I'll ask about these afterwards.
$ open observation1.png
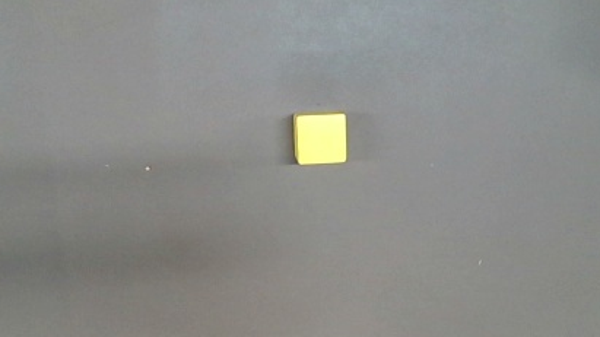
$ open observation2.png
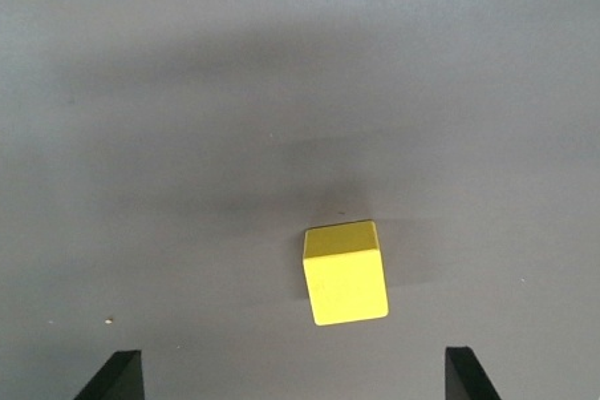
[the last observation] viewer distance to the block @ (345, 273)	32.7 centimeters.
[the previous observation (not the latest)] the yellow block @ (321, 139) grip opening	5.6 centimeters.
